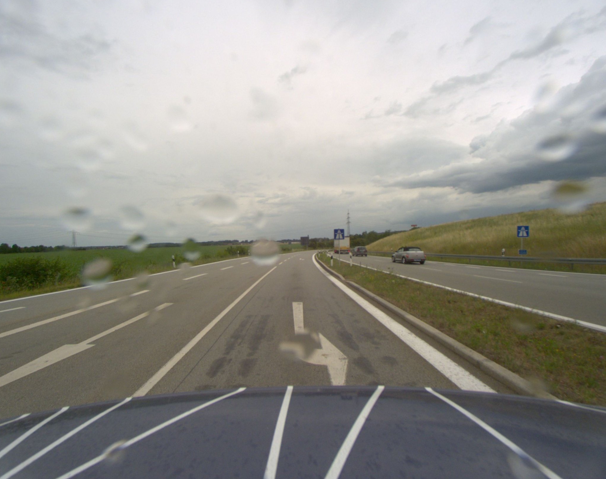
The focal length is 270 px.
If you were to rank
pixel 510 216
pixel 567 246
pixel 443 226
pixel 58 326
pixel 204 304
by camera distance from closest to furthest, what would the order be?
pixel 58 326 < pixel 204 304 < pixel 567 246 < pixel 510 216 < pixel 443 226

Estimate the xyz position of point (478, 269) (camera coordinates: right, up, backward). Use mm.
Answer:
(11892, -2088, -18803)

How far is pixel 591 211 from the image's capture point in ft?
117

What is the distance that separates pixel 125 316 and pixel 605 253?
91.2 feet

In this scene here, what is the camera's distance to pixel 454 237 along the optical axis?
40759 millimetres

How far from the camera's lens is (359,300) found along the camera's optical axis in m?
8.05

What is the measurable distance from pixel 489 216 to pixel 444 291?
2080 inches

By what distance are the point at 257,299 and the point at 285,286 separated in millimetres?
2735

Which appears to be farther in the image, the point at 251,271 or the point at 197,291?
the point at 251,271

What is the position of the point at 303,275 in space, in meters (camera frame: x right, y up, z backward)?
(0.01, -2.05, -15.00)

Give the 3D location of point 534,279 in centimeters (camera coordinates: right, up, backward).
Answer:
(1097, -191, -1328)

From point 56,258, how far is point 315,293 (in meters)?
14.1

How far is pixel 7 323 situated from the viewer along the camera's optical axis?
5.85 meters

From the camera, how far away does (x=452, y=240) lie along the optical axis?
126 feet

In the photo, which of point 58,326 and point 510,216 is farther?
point 510,216

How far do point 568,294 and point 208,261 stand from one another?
26.2 m

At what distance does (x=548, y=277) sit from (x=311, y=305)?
1360 centimetres

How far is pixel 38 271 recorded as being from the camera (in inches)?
494

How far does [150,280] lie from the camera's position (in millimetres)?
13355

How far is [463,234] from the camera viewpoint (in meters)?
41.2

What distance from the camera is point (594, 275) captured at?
1439cm

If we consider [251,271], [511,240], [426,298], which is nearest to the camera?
[426,298]

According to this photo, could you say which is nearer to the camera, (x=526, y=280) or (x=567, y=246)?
(x=526, y=280)
